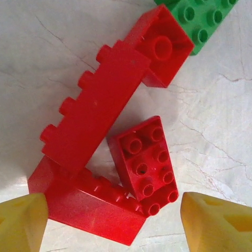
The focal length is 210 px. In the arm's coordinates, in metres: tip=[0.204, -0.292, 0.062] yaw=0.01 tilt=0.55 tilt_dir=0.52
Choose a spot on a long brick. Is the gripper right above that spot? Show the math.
Long brick: at (93, 110)
Where the gripper would land: (95, 185)
Offset right in the image ≈ -0.002 m
Offset up in the image ≈ 0.040 m
Image right, in the arm's axes = (cos(yaw), sin(yaw)) = (cos(0.01), sin(0.01)) = (1.000, 0.010)
Image up, in the arm's axes = (-sin(yaw), cos(yaw)) = (-0.010, 1.000)
Move = offset right · image right + offset up · image up = -0.002 · (1.000, 0.010) + 0.040 · (-0.010, 1.000) = (-0.002, 0.040) m
New position = tip + move = (0.204, -0.292) + (-0.002, 0.040) = (0.202, -0.252) m
Length of the move = √((-0.002)² + 0.040²) = 0.040 m
Lined up (within 0.02 m)? 0.040 ≥ 0.02, so no
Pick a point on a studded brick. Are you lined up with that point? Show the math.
Studded brick: at (146, 164)
Where the gripper would land: (95, 185)
Offset right in the image ≈ 0.037 m
Offset up in the image ≈ 0.003 m
Image right, in the arm's axes = (cos(yaw), sin(yaw)) = (cos(0.01), sin(0.01)) = (1.000, 0.010)
Image up, in the arm's axes = (-sin(yaw), cos(yaw)) = (-0.010, 1.000)
Move = offset right · image right + offset up · image up = 0.037 · (1.000, 0.010) + 0.003 · (-0.010, 1.000) = (0.037, 0.003) m
New position = tip + move = (0.204, -0.292) + (0.037, 0.003) = (0.241, -0.289) m
Length of the move = √(0.037² + 0.003²) = 0.037 m
Lined up (within 0.02 m)? 0.037 ≥ 0.02, so no
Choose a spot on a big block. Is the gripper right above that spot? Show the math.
Big block: at (88, 200)
Where the gripper would land: (95, 185)
Offset right in the image ≈ -0.005 m
Offset up in the image ≈ -0.006 m
Image right, in the arm's axes = (cos(yaw), sin(yaw)) = (cos(0.01), sin(0.01)) = (1.000, 0.010)
Image up, in the arm's axes = (-sin(yaw), cos(yaw)) = (-0.010, 1.000)
Move = offset right · image right + offset up · image up = -0.005 · (1.000, 0.010) + (-0.006) · (-0.010, 1.000) = (-0.005, -0.006) m
New position = tip + move = (0.204, -0.292) + (-0.005, -0.006) = (0.199, -0.298) m
Length of the move = √((-0.005)² + (-0.006)²) = 0.008 m
Lined up (within 0.02 m)? 0.008 < 0.02, so yes
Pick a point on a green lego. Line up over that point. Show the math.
Green lego: at (200, 17)
Where the gripper would land: (95, 185)
Offset right in the image ≈ 0.071 m
Offset up in the image ≈ 0.090 m
Image right, in the arm's axes = (cos(yaw), sin(yaw)) = (cos(0.01), sin(0.01)) = (1.000, 0.010)
Image up, in the arm's axes = (-sin(yaw), cos(yaw)) = (-0.010, 1.000)
Move = offset right · image right + offset up · image up = 0.071 · (1.000, 0.010) + 0.090 · (-0.010, 1.000) = (0.070, 0.091) m
New position = tip + move = (0.204, -0.292) + (0.070, 0.091) = (0.274, -0.201) m
Length of the move = √(0.070² + 0.091²) = 0.115 m
Lined up before the move (within 0.02 m)? 0.115 ≥ 0.02, so no
